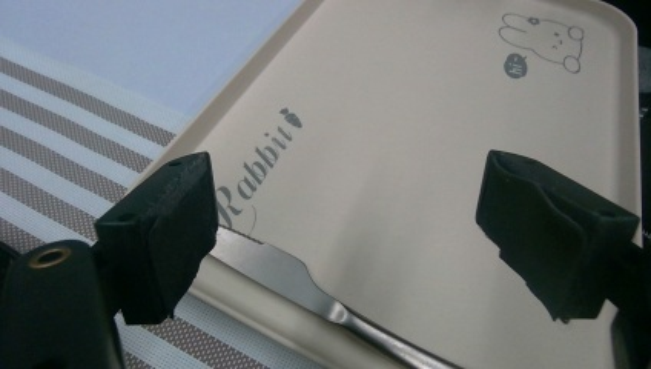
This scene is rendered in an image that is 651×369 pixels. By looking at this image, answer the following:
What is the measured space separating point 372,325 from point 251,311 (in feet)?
0.20

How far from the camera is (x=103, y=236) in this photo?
0.215 feet

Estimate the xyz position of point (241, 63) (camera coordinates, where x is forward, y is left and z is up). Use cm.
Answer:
(26.2, 6.6, 9.5)

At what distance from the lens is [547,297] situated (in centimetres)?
7.7

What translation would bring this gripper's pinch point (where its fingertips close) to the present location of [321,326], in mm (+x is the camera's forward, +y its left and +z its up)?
(56, 7, -75)

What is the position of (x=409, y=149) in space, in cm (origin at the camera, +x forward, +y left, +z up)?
(22.6, -5.7, 2.4)

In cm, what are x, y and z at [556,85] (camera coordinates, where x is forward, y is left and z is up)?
(27.4, -19.1, 8.2)

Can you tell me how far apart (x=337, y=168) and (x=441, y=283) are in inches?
3.59

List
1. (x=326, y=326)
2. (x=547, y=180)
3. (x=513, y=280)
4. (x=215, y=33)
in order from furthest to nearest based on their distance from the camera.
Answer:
1. (x=215, y=33)
2. (x=513, y=280)
3. (x=326, y=326)
4. (x=547, y=180)

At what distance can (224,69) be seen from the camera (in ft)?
0.84

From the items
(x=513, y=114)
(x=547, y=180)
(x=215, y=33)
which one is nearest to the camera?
(x=547, y=180)

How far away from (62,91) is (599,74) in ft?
1.40

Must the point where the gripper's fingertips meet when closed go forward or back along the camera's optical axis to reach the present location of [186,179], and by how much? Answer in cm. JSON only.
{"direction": "back", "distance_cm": 2.3}

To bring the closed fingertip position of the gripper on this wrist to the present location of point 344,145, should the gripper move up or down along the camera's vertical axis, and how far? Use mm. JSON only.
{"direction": "up", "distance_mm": 22}

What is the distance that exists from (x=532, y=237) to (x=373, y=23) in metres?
0.27

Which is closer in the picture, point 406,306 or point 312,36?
point 406,306

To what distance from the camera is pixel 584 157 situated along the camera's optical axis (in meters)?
0.24

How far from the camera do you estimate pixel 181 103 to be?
0.772 feet

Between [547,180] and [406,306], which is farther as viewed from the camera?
[406,306]

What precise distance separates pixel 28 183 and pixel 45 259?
173mm

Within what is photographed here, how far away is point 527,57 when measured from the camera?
29.1 cm

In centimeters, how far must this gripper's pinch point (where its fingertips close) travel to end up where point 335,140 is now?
12.0

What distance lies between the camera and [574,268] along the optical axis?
0.07 meters

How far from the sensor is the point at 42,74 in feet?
0.78

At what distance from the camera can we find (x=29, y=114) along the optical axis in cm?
22.0

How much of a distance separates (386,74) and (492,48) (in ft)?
0.36
